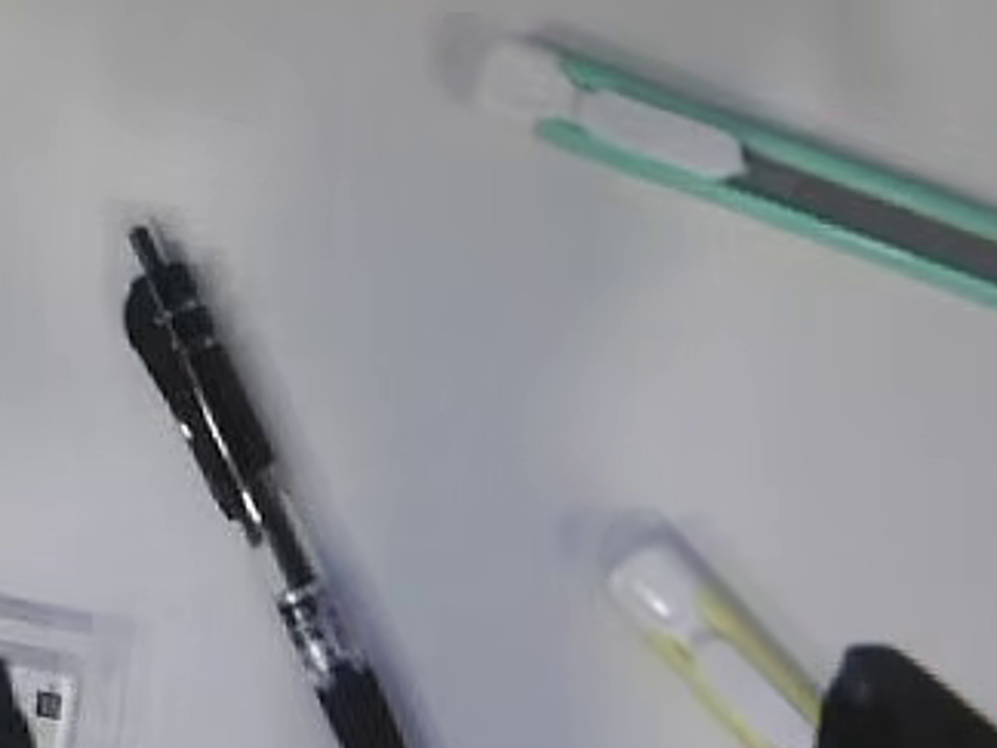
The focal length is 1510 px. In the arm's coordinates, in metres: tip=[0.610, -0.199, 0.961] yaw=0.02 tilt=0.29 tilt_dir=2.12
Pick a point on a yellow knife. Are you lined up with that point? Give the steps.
Yellow knife: at (718, 635)
Spot straight below the gripper: (529, 359)
Error right in the picture: about 0.035 m
Error up in the picture: about -0.048 m
Picture right, in the arm's axes = (cos(yaw), sin(yaw)) = (cos(0.02), sin(0.02)) = (1.000, 0.020)
Picture up, in the arm's axes = (-sin(yaw), cos(yaw)) = (-0.020, 1.000)
Move = error right * picture right + error up * picture up = 0.035 * (1.000, 0.020) + (-0.048) * (-0.020, 1.000) = (0.036, -0.047) m
Target = tip + move = (0.610, -0.199) + (0.036, -0.047) = (0.646, -0.246) m
Length of the move = sqrt(0.036^2 + (-0.047)^2) = 0.059 m
Lined up (within 0.02 m)? 0.059 >= 0.02, so no
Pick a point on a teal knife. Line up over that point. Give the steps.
Teal knife: at (853, 204)
Spot straight below the gripper: (529, 359)
Error right in the picture: about 0.058 m
Error up in the picture: about 0.030 m
Picture right, in the arm's axes = (cos(yaw), sin(yaw)) = (cos(0.02), sin(0.02)) = (1.000, 0.020)
Picture up, in the arm's axes = (-sin(yaw), cos(yaw)) = (-0.020, 1.000)
Move = error right * picture right + error up * picture up = 0.058 * (1.000, 0.020) + 0.030 * (-0.020, 1.000) = (0.057, 0.031) m
Target = tip + move = (0.610, -0.199) + (0.057, 0.031) = (0.667, -0.168) m
Length of the move = sqrt(0.057^2 + 0.031^2) = 0.065 m
Lined up before the move (within 0.02 m)? 0.065 >= 0.02, so no
